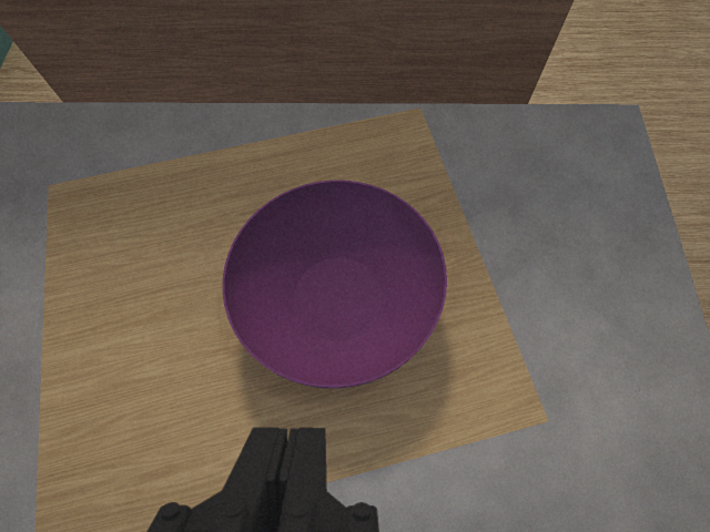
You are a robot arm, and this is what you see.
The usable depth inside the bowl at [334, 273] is 5.5 centimetres.
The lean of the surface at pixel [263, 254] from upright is 43°.
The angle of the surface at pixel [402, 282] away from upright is 56°.
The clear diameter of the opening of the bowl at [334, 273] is 17.0 centimetres.
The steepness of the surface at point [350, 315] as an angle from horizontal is 0°.
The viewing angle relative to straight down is 25°.
